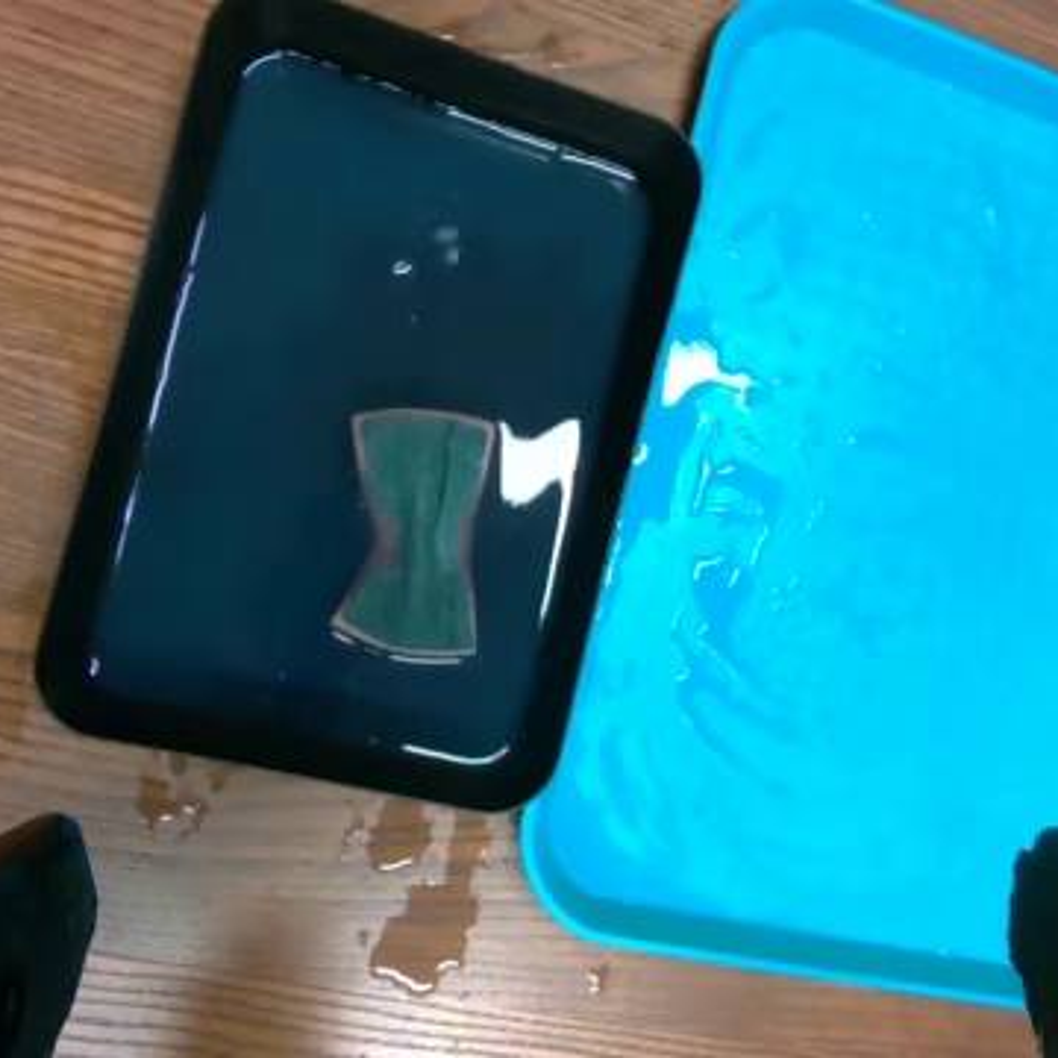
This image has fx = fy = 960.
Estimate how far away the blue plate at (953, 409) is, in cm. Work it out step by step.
Physical size ≈ 41.4 cm
Edge pixels: (807, 973), (1030, 65)
Size in the image = √((1030 - 807)² + (973 - 65)²) = 935 px
Depth = focal length · physical size / size in the image = 960 · 41.4 / 935 = 42.5 cm
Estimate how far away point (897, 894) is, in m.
0.431
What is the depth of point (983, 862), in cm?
44.0
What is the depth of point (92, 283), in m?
0.354
